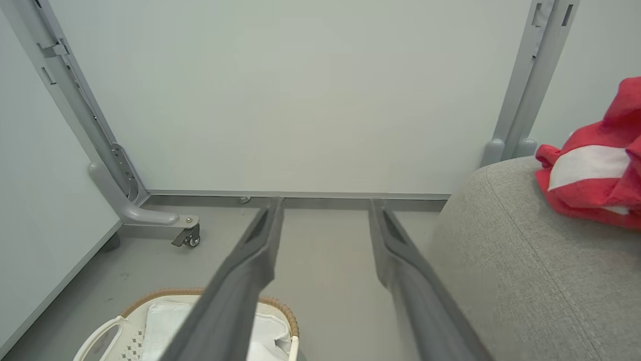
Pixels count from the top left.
Q1. I want to know how far point (251,9) is from the camera. [cm] Format: JSON
A1. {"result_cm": 52.7}

Q2. What's the range from the camera to the clothing at (614,161) (cm)? Format: JSON
A2. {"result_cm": 22.0}

Q3. In this picture, how far from the camera is point (4,219) (cm)? Format: JSON
A3. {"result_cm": 46.0}

Q4. Pick the farther one: point (469,111) or the seat at (547,285). Format: JSON
A4. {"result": "point (469,111)"}

